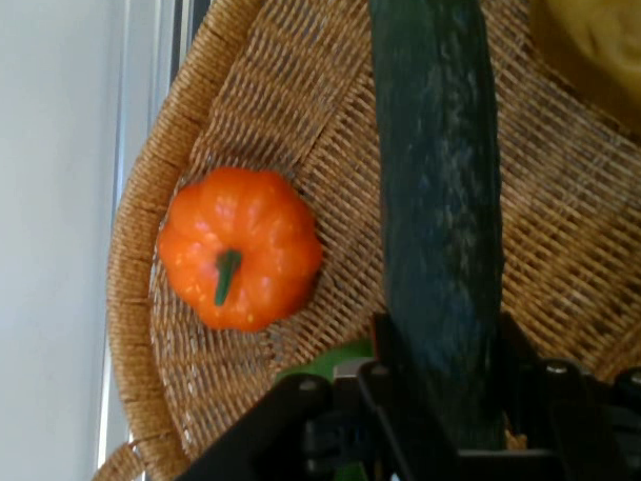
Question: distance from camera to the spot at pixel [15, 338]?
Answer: 43.3 cm

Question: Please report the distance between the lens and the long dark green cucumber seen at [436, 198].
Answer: 15.6 cm

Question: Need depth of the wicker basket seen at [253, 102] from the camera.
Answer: 31.3 cm

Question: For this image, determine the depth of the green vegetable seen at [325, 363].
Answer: 25.8 cm

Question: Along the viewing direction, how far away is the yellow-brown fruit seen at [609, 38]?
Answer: 22.5 cm

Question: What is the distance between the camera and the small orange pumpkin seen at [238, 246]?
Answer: 29.4 cm

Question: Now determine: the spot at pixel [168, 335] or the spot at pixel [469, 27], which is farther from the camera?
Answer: the spot at pixel [168, 335]

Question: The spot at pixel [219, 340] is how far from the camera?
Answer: 35.2 cm

